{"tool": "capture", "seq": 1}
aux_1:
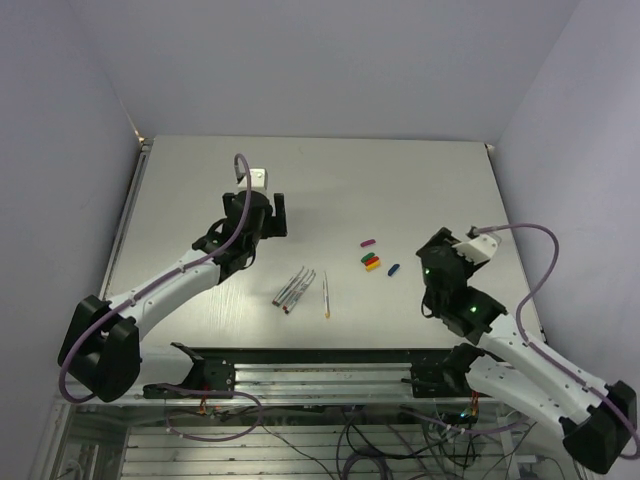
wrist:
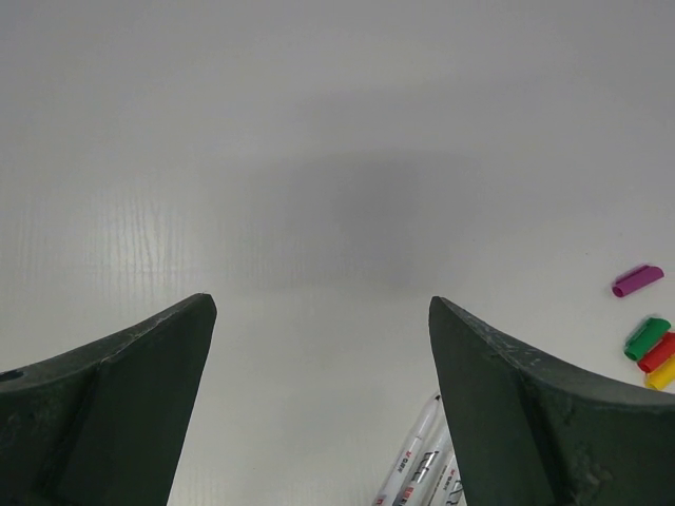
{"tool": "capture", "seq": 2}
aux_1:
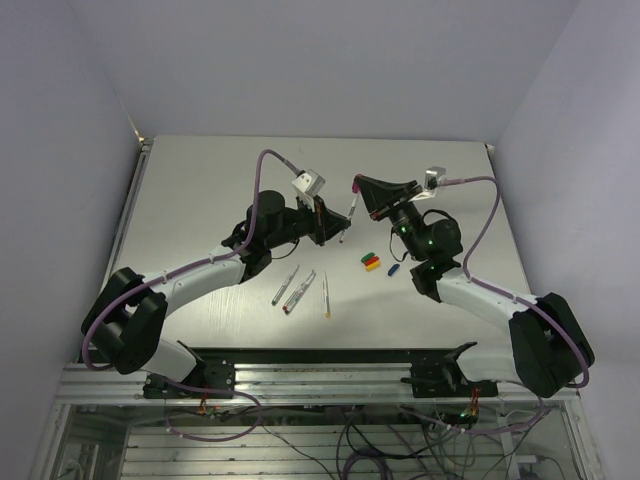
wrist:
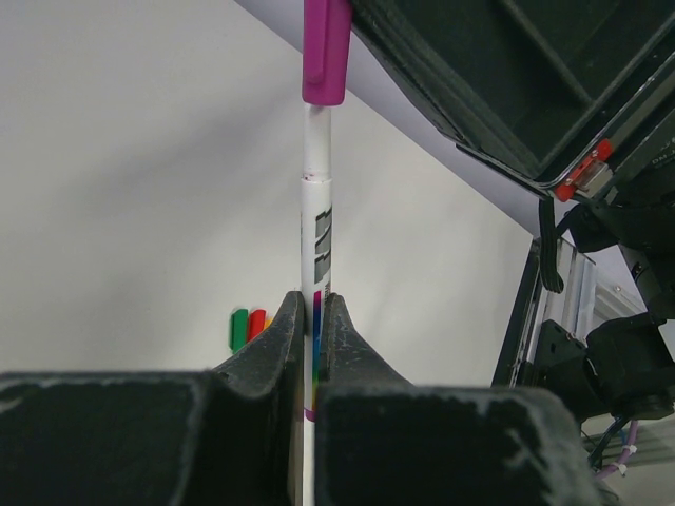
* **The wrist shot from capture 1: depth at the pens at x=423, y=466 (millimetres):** 285
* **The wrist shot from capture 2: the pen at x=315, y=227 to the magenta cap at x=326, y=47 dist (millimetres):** 54
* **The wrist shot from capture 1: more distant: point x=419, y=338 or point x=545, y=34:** point x=545, y=34
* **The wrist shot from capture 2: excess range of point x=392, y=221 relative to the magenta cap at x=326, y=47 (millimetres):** 430
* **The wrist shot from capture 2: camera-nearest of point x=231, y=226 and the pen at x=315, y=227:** pen at x=315, y=227
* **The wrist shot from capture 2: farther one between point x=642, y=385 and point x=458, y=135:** point x=642, y=385
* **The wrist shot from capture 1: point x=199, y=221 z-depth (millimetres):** 311
